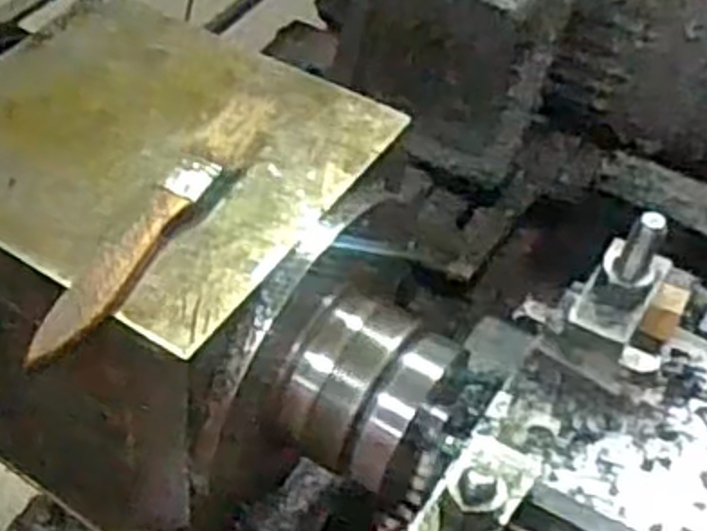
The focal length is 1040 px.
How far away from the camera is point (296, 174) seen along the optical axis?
16.52 inches

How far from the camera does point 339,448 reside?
0.419 meters

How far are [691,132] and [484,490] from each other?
335 mm

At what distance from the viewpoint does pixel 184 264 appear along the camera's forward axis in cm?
38.2

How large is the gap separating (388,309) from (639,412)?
0.123m

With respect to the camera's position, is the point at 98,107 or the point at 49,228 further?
the point at 98,107

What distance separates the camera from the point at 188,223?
392 mm

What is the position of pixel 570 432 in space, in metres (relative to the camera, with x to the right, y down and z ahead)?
(0.087, 0.071, 0.473)

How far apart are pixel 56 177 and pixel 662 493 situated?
0.909ft

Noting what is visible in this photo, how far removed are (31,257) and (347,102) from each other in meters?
0.152

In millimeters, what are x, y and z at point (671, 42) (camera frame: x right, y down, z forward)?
(163, -119, 620)

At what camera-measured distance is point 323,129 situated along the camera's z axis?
0.439 m

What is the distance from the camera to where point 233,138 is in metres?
0.420

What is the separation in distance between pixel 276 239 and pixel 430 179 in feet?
1.029

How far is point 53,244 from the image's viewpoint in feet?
1.264

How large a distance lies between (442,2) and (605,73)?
11.2 cm

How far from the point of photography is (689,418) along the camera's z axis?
48.7 cm

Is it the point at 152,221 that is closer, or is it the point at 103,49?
the point at 152,221

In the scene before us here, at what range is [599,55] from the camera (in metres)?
0.648

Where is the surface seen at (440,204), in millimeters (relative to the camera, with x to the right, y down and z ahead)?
(51, -39, 702)
